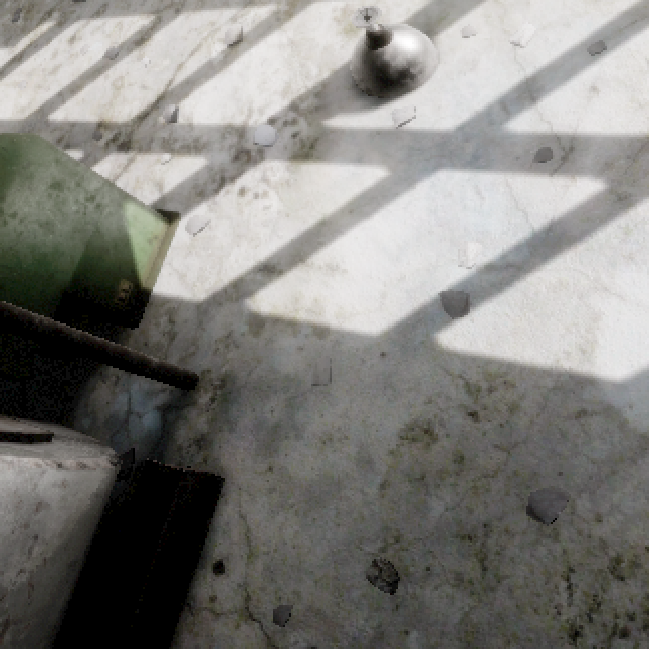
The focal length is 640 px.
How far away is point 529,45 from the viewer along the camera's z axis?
3.69 metres

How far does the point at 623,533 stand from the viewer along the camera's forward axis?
9.07 feet

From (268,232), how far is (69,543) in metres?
2.15

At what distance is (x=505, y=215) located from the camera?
11.3ft

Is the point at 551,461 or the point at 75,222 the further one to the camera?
the point at 75,222

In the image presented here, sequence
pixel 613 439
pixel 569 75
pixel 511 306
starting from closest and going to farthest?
pixel 613 439 → pixel 511 306 → pixel 569 75

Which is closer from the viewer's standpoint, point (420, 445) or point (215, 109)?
point (420, 445)

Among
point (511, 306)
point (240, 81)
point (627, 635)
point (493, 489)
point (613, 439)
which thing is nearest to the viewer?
point (627, 635)

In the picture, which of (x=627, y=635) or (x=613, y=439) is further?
(x=613, y=439)

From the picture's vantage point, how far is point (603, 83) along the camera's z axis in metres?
3.40

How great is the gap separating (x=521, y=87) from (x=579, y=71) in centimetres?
34

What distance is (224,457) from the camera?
3.84 metres

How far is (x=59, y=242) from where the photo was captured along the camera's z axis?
3.93 m

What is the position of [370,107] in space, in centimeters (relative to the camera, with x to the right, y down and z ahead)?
(32, -144, 411)

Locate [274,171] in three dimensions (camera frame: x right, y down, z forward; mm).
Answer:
(-321, -1049, 4328)

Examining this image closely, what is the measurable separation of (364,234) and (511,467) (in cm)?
159

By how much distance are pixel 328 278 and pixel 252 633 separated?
1.92 m

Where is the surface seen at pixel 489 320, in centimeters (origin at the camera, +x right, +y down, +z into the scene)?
(88, -3, 332)

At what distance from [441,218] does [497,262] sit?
451 mm

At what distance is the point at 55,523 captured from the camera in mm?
2582

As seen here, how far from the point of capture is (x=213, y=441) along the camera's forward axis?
3.90 meters

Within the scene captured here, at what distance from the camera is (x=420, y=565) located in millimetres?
3139

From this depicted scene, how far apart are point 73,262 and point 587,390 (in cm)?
303
